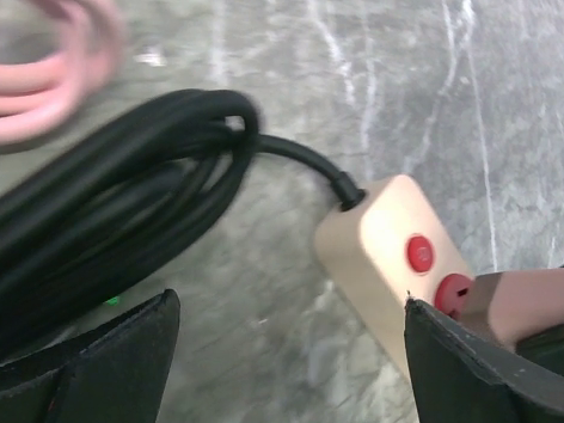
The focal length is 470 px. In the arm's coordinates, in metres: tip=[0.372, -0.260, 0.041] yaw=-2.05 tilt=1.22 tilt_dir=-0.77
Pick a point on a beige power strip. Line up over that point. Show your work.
Beige power strip: pixel (386, 255)
Where the gripper would land: (243, 313)
Offset right in the image ≈ 0.044 m
Offset up in the image ≈ 0.024 m
Image right, in the arm's axes = (cos(yaw), sin(yaw)) = (cos(-2.05), sin(-2.05)) = (-0.461, -0.887)
Image up, in the arm's axes = (-sin(yaw), cos(yaw)) = (0.887, -0.461)
Move = offset right × image right + offset up × image up = 0.044 × (-0.461, -0.887) + 0.024 × (0.887, -0.461) = (0.001, -0.050) m
New position = tip + move = (0.372, -0.260) + (0.001, -0.050) = (0.373, -0.310) m
Distance to move = √(0.001² + (-0.050)²) = 0.050 m
Lined up before moving (within 0.02 m)? 0.050 ≥ 0.02, so no
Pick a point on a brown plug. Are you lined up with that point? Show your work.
Brown plug: pixel (547, 290)
Where the gripper would land: (243, 313)
Offset right in the image ≈ 0.072 m
Offset up in the image ≈ 0.007 m
Image right, in the arm's axes = (cos(yaw), sin(yaw)) = (cos(-2.05), sin(-2.05)) = (-0.461, -0.887)
Image up, in the arm's axes = (-sin(yaw), cos(yaw)) = (0.887, -0.461)
Move = offset right × image right + offset up × image up = 0.072 × (-0.461, -0.887) + 0.007 × (0.887, -0.461) = (-0.027, -0.067) m
New position = tip + move = (0.372, -0.260) + (-0.027, -0.067) = (0.345, -0.327) m
Distance to move = √((-0.027)² + (-0.067)²) = 0.072 m
Lined up (within 0.02 m)? 0.072 ≥ 0.02, so no
